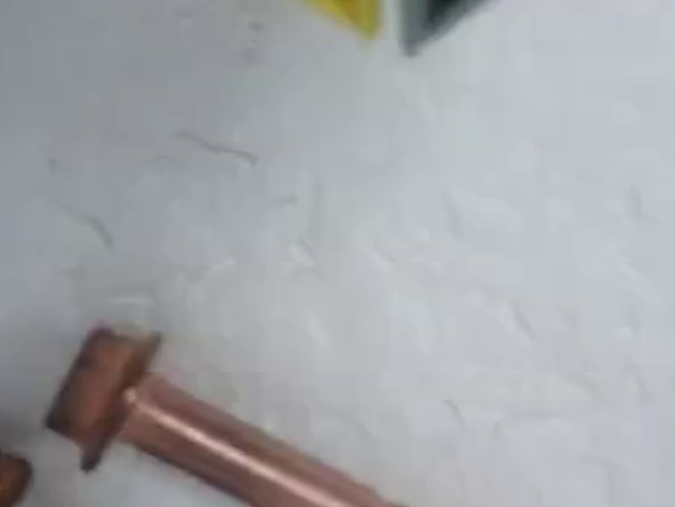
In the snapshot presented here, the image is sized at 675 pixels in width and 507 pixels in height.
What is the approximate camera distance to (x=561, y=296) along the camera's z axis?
195 mm

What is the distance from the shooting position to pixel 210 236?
19.2cm

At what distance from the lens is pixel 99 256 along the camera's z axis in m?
0.192

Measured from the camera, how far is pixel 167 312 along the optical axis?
193mm

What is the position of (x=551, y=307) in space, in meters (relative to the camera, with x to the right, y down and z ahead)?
(0.053, 0.013, 0.195)

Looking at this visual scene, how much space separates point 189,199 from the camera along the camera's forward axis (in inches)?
7.51

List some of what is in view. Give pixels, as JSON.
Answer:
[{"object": "copper bolt", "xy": [300, 481]}]

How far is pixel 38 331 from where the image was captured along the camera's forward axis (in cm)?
19.4

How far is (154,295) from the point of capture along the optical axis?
0.632ft

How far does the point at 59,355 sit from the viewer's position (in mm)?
194
